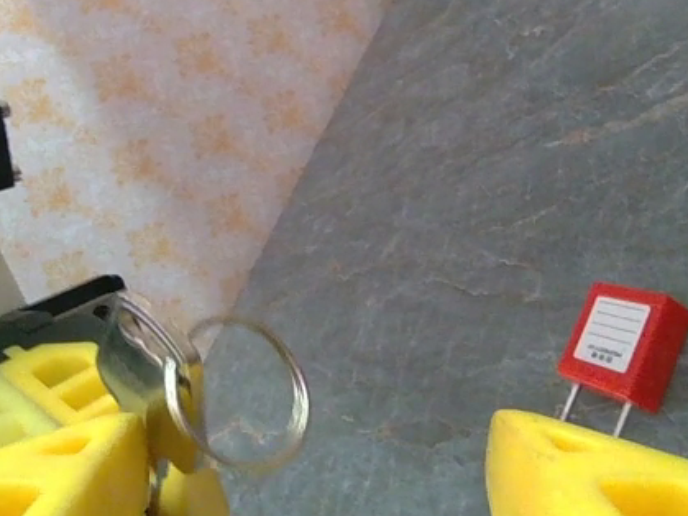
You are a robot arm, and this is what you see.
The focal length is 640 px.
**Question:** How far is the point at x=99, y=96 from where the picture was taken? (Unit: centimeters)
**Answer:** Maybe 67.0 centimeters.

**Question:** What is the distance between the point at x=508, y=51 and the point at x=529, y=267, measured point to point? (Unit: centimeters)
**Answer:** Approximately 19.9 centimeters.

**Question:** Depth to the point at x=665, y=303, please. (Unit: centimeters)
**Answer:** That's 26.5 centimeters.

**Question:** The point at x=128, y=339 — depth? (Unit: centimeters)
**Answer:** I'd say 14.5 centimeters.

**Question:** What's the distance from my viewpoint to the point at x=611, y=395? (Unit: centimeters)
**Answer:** Its depth is about 27.4 centimeters.

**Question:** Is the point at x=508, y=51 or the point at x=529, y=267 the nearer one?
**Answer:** The point at x=529, y=267, it seems.

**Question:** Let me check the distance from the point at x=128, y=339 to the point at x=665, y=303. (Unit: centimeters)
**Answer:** They're about 21.4 centimeters apart.

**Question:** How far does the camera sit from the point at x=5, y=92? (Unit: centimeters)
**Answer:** I'd estimate 62.7 centimeters.

